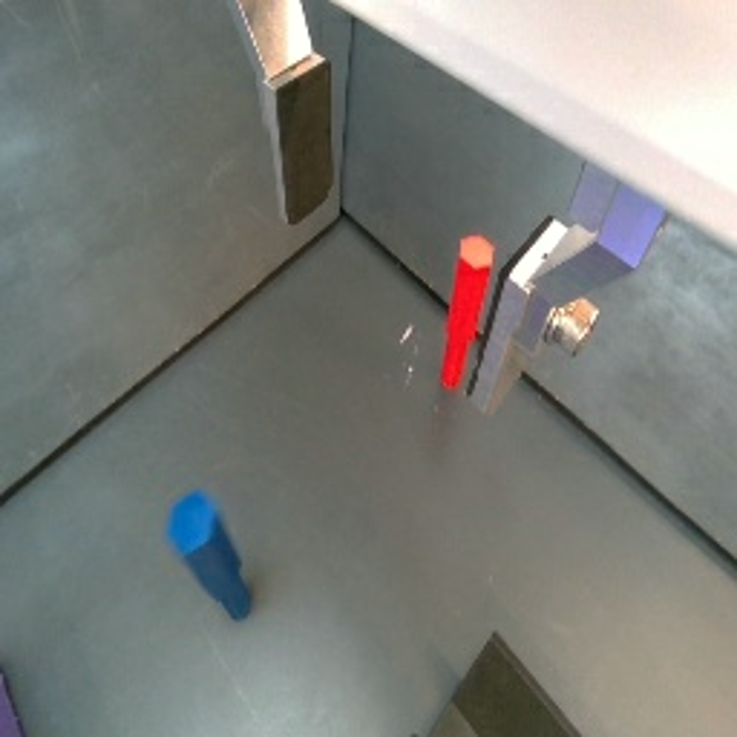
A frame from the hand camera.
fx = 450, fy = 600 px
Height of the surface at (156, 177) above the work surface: 8 centimetres
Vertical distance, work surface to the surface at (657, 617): 0 centimetres
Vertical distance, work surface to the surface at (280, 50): 23 centimetres
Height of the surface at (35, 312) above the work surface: 6 centimetres
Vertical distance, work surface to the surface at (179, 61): 12 centimetres
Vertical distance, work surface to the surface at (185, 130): 9 centimetres
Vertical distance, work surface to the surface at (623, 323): 5 centimetres
